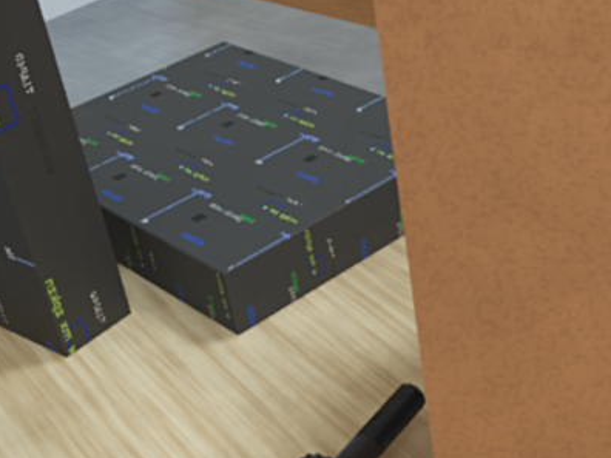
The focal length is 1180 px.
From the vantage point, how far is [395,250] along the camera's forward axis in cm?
55.0

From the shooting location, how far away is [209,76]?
2.216ft

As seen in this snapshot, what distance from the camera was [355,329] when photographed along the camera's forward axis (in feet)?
1.647

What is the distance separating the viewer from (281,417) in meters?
0.460

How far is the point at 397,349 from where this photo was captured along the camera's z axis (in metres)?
0.485

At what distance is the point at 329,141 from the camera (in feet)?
1.915

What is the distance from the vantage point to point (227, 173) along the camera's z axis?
0.571 m
